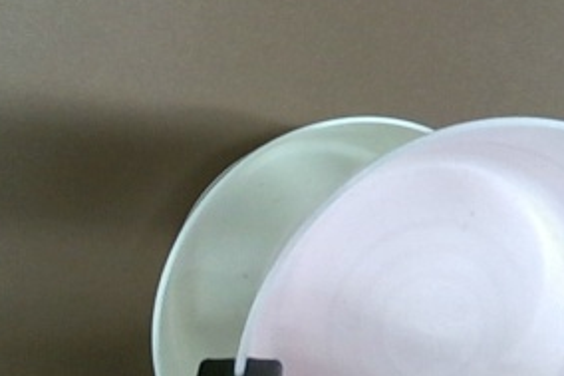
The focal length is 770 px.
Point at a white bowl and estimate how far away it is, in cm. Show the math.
Location: (239, 245)
Endpoints: (151, 358), (352, 118)
Span in pixels = √((352 - 151)² + (358 - 118)²) = 313 px
True span ≈ 9.9 cm
Distance from the camera = focal length × true span / span in pixels = 770 × 9.9 / 313 = 24.4 cm
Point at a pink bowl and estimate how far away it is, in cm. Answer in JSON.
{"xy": [519, 323], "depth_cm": 19.6}
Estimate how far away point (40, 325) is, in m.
0.23
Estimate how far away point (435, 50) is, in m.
0.26
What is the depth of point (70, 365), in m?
0.24
